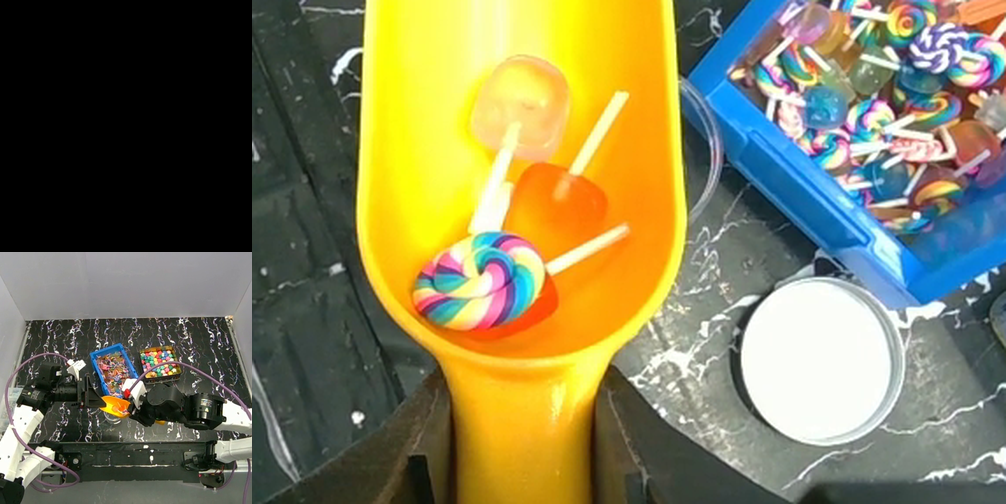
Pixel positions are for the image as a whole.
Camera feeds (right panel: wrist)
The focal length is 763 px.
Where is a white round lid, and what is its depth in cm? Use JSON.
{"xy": [821, 364], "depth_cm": 39.3}
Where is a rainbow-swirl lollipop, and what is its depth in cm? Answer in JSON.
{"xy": [481, 285], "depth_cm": 13.1}
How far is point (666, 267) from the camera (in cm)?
13.1
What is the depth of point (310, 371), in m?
0.39
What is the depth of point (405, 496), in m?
0.09
